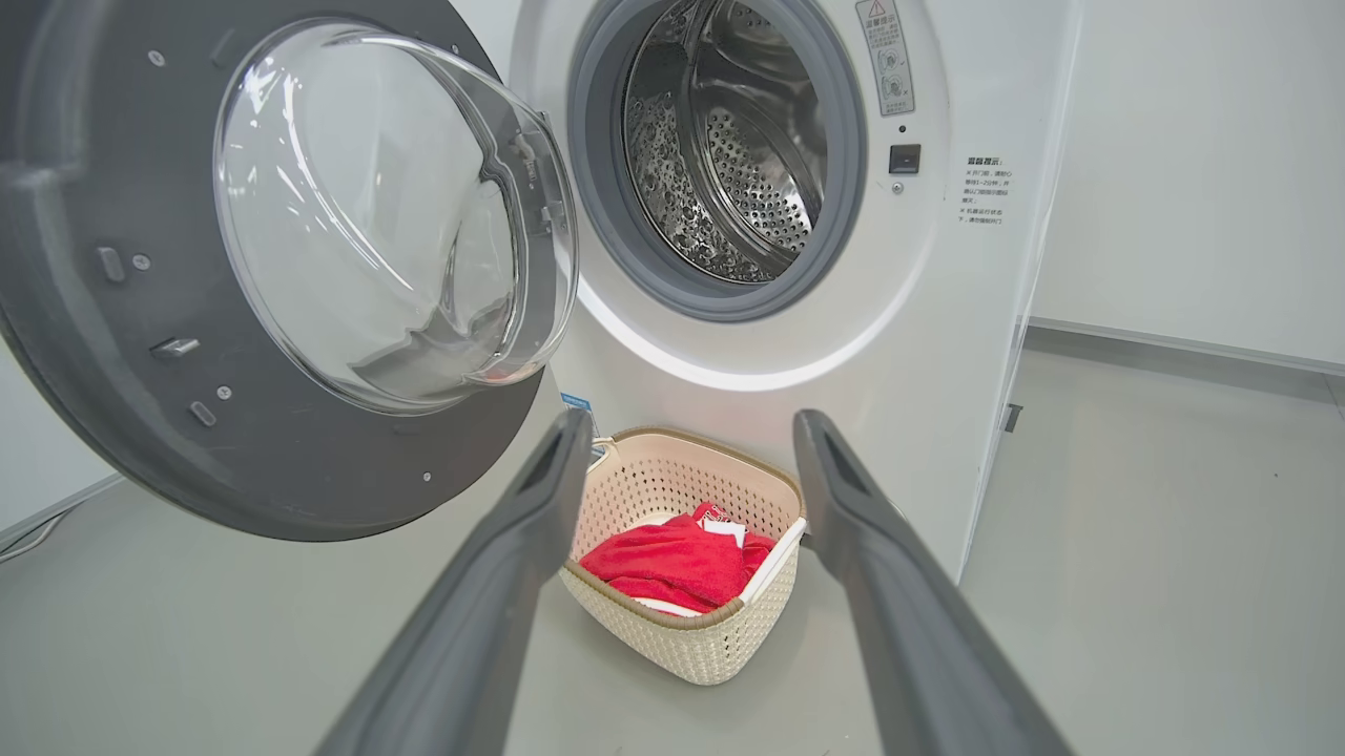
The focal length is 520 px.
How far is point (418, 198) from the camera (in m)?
0.33
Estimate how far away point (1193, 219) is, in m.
0.71
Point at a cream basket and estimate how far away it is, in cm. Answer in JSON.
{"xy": [665, 470], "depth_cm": 69.4}
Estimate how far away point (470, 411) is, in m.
0.45
